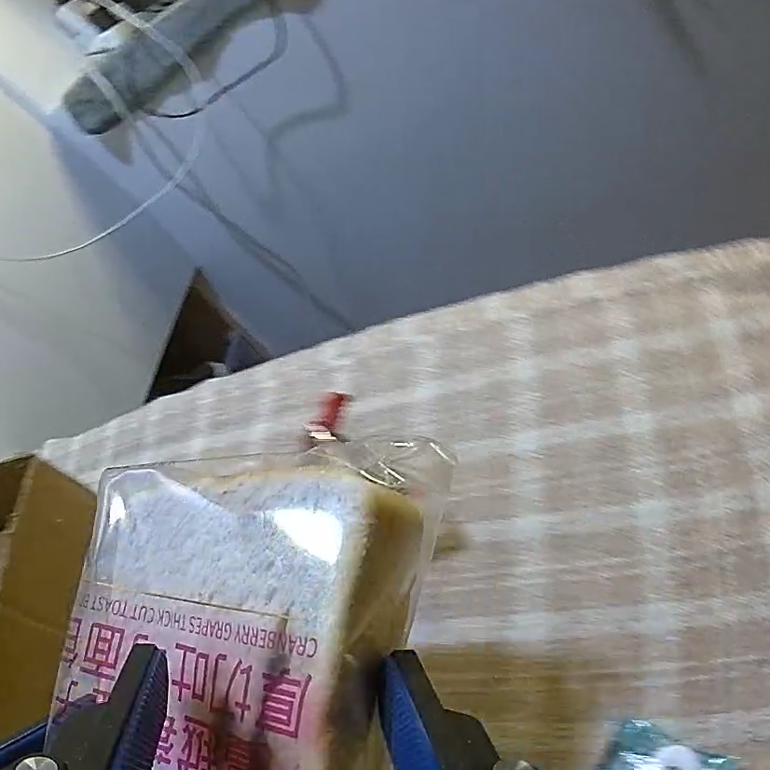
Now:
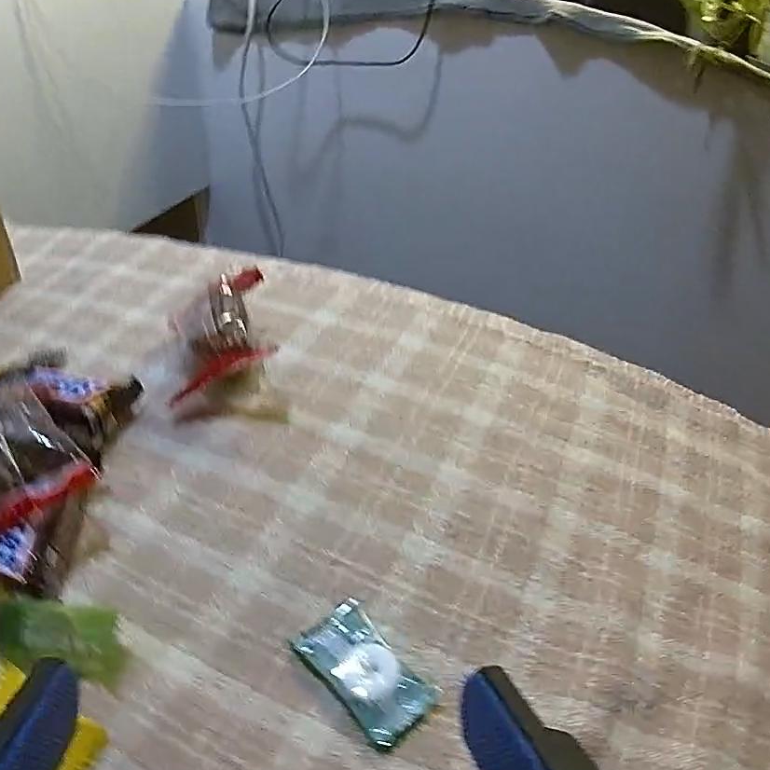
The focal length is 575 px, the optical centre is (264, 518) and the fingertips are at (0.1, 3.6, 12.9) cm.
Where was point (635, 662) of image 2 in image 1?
out of view
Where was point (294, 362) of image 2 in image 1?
[432, 465]
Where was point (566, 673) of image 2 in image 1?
out of view
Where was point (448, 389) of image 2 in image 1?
[592, 406]
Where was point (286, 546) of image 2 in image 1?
[538, 685]
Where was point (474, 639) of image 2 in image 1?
[746, 683]
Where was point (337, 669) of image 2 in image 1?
out of view
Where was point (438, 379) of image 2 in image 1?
[575, 400]
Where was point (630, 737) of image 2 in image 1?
out of view
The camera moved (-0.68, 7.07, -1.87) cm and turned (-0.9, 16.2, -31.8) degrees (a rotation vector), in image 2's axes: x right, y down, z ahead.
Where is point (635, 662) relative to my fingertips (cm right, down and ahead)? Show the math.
In image 1: out of view, so can't triangulate
Estimated depth ≈ 16.2 cm
Right of the camera ≈ 12.6 cm
Down from the camera ≈ 4.9 cm
Offset = (right, down, depth) - fingertips = (12.6, 4.9, 16.2) - (0.1, 3.6, 12.9) = (12.5, 1.3, 3.3) cm
Is that point where the fingertips would close? no
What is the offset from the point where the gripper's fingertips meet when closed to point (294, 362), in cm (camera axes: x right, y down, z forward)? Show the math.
In image 1: (432, 465)
Lens distortion: small
With the camera's turn undone = (432, 465) rotated by (0.9, -16.2, 31.8) degrees = (278, 508)
Disparity in y = 508 - 362 = 146 px
Pixels from centre = 508 - 518 = -10 px
Depth = (focal length × move down - pixels from centre × move ahead) / disparity = (575 × 7.07 - (-10) × (-1.87)) / 146 = (4065.25 - 18.7) / 146 = 4046.55 / 146 = 27.7 cm
Right of the camera ≈ 1.5 cm
Down from the camera ≈ -7.7 cm
Offset = (right, down, depth) - fingertips = (1.5, -7.7, 27.7) - (0.1, 3.6, 12.9) = (1.4, -11.3, 14.8) cm
Is that point where the fingertips would close? no
